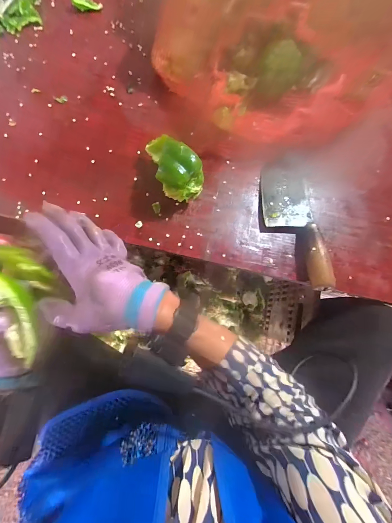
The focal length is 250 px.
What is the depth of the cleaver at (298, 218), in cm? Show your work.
Edges: (273, 163), (313, 289)
True size ≈ 19.7 cm
Apparent size = √((313 - 273)² + (289 - 163)²) = 132 px
Depth = focal length · true size / apparent size = 250 · 19.7 / 132 = 37.3 cm
